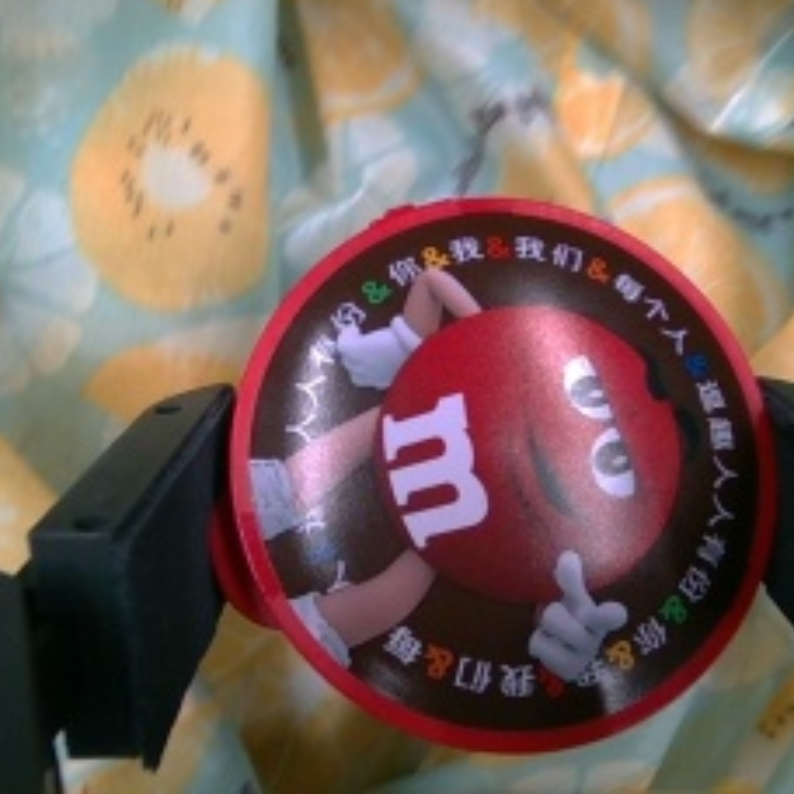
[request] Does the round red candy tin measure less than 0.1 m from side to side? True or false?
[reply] True
